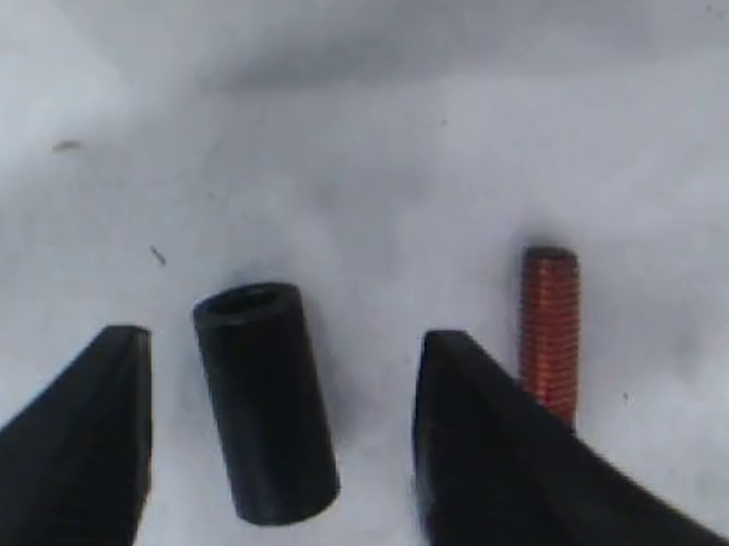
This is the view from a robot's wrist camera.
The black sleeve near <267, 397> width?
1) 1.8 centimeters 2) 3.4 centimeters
1) 1.8 centimeters
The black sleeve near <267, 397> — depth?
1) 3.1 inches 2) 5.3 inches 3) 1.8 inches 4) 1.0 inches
2) 5.3 inches
